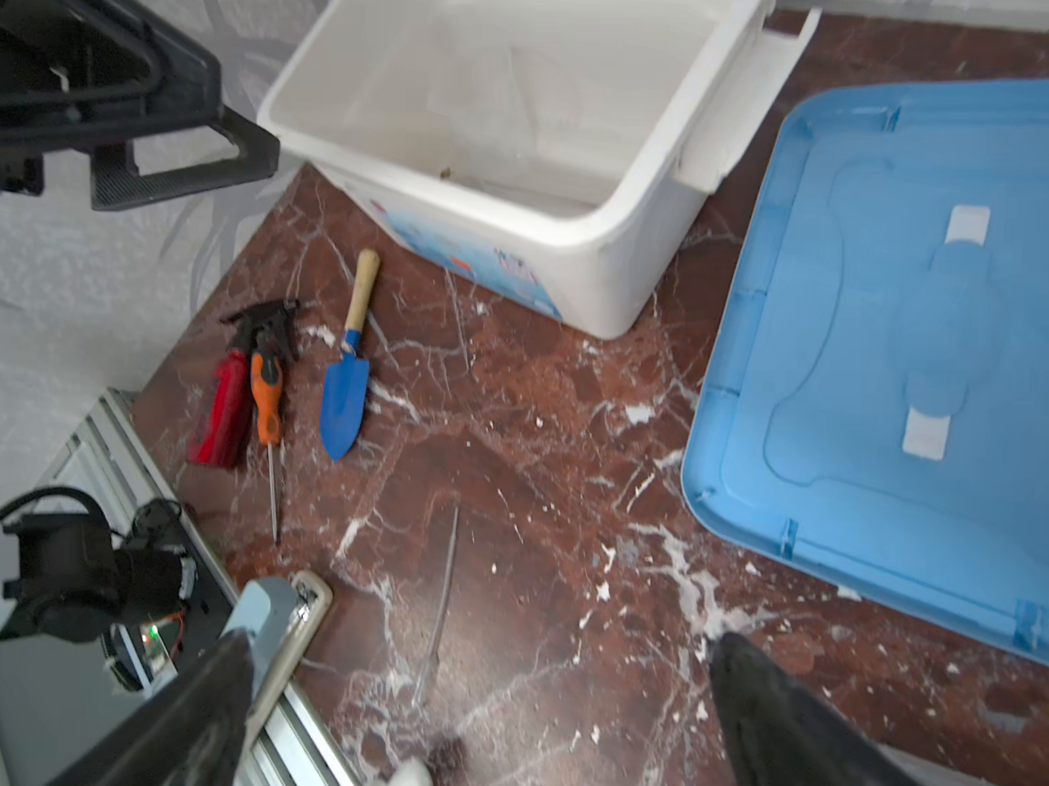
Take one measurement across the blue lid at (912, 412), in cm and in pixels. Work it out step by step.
Real span ≈ 34.1 cm
Edges: (912, 84), (912, 613)
Span in pixels = 613 - 84 = 529 px
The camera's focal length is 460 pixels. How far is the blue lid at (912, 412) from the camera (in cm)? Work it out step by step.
Distance from the camera = focal length · real span / span in pixels = 460 · 34.1 / 529 = 29.7 cm
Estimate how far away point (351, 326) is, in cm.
47.2
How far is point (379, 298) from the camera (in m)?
0.495
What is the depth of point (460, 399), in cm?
41.7
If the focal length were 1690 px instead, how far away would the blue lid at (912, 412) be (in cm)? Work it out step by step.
Distance from the camera = focal length · real span / span in pixels = 1690 · 34.1 / 529 = 108.9 cm
